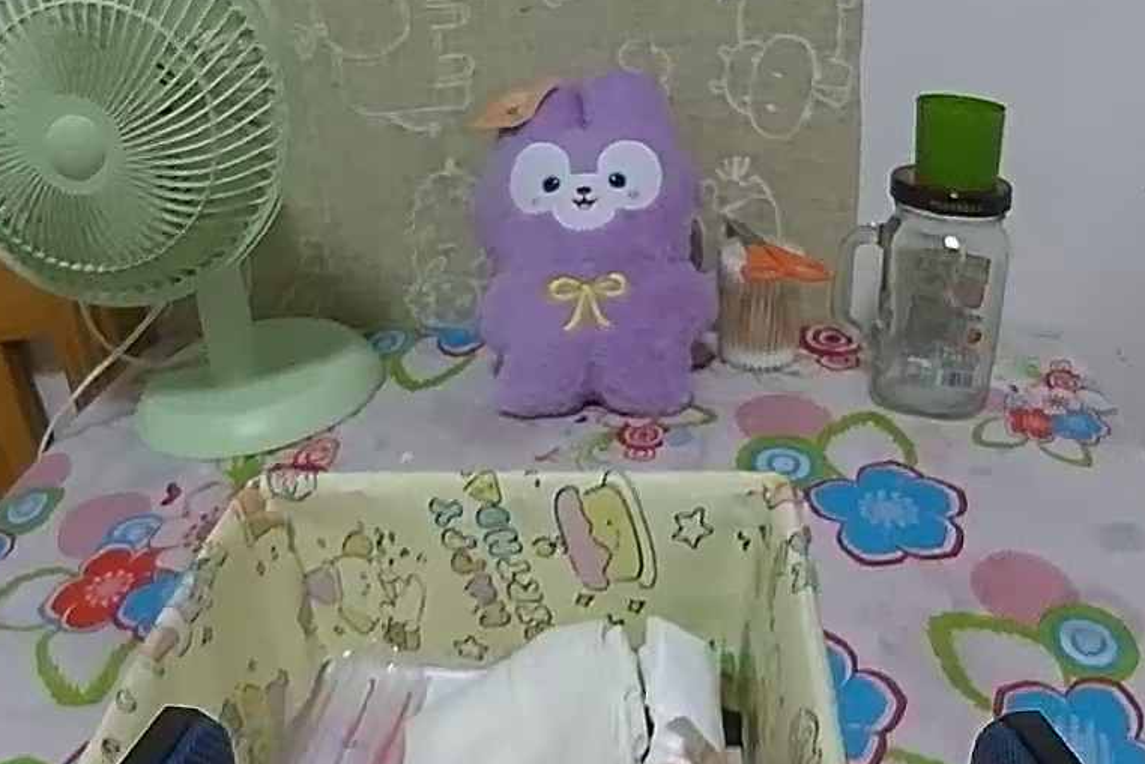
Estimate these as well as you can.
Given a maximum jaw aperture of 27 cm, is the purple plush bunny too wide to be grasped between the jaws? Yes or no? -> no
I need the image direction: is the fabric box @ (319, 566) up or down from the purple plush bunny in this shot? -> down
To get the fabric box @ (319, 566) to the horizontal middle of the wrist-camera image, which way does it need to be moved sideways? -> right
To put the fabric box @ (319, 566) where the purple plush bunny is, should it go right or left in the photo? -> right
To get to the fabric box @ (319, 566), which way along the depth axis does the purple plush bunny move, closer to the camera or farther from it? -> closer
